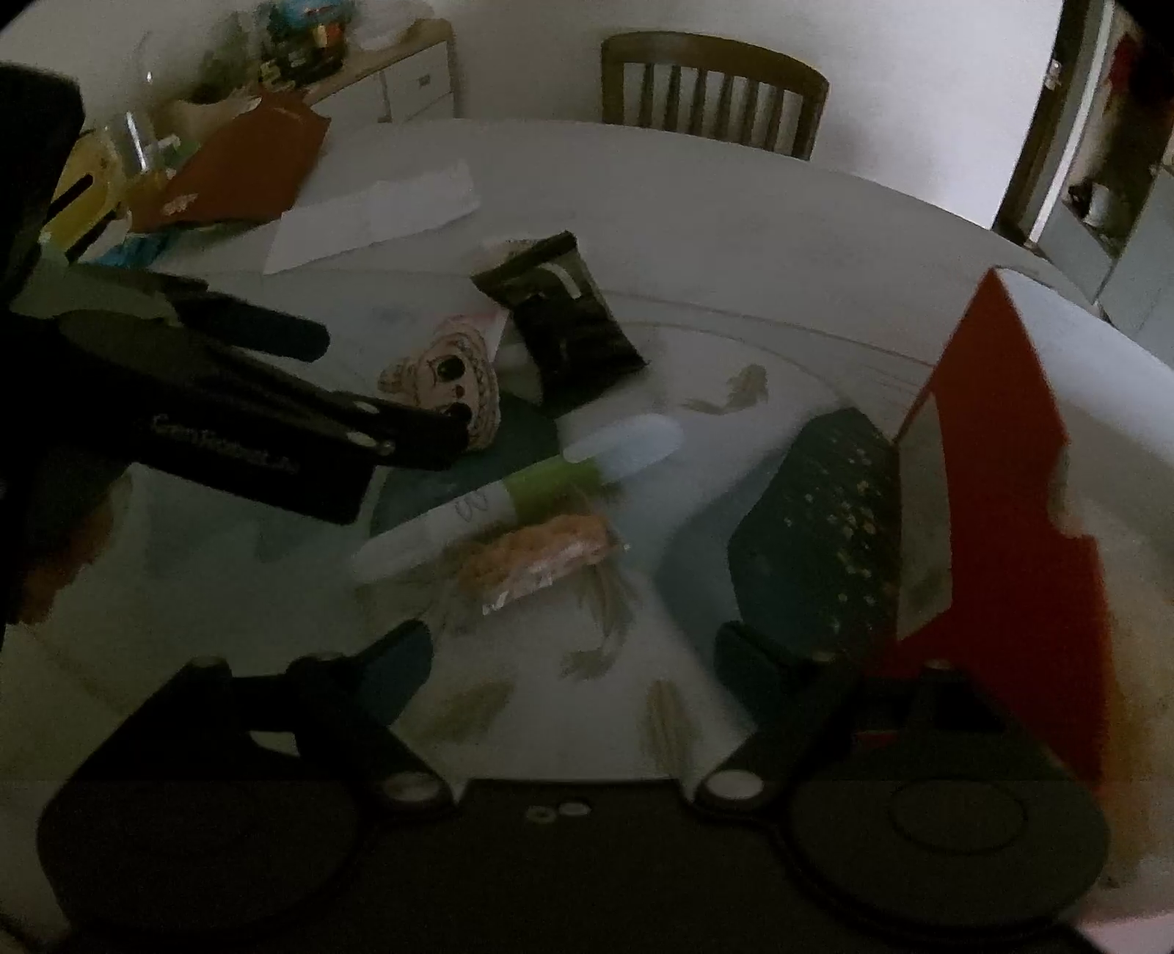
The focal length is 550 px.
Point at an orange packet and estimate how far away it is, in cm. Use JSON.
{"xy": [543, 558], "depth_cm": 19.0}
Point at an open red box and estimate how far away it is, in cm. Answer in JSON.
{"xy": [990, 441], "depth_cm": 14.1}
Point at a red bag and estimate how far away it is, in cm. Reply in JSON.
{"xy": [242, 169], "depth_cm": 37.8}
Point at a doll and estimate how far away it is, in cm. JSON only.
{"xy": [469, 368], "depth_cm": 21.1}
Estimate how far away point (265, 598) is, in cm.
19.5
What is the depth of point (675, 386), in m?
0.255
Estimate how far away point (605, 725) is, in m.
0.172
